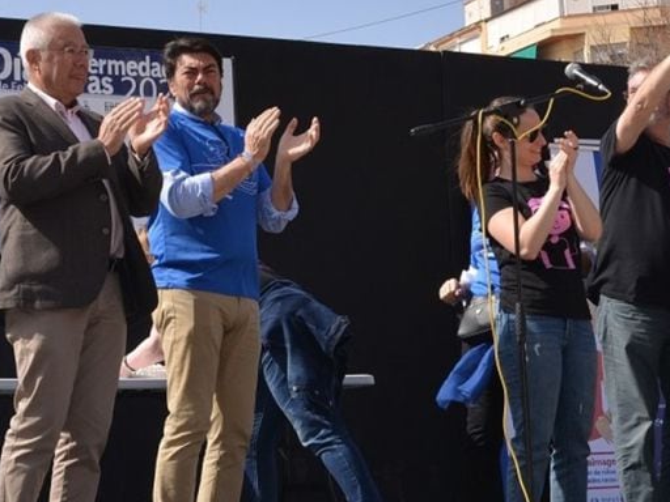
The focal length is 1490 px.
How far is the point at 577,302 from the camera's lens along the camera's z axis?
4.71 meters

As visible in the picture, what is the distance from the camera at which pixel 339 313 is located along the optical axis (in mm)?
7145

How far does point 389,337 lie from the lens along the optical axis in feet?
23.5

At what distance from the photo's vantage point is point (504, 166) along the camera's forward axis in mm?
4869

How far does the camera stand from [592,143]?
794 centimetres

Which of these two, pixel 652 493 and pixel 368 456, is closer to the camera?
pixel 652 493

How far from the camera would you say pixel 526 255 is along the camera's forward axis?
15.0 ft

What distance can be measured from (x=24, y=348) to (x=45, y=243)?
11.0 inches

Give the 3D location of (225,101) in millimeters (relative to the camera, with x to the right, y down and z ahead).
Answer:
(-499, -686, 6946)

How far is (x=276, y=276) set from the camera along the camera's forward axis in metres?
5.51

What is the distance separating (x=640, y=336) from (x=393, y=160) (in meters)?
2.84

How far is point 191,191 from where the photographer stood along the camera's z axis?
4.36m

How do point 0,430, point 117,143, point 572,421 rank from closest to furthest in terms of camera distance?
point 117,143
point 572,421
point 0,430

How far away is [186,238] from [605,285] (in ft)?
4.40

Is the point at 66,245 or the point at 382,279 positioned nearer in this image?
the point at 66,245

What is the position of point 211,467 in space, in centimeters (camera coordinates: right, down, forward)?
(-37, 65, 449)

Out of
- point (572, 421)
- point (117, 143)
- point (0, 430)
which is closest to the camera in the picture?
point (117, 143)

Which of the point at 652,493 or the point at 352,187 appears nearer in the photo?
the point at 652,493

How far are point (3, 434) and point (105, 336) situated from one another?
2.32m

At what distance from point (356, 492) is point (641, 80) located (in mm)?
1663

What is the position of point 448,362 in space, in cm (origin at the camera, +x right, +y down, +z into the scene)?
(55, 54, 725)

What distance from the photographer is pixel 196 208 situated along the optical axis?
14.3 ft

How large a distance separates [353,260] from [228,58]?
3.65 feet
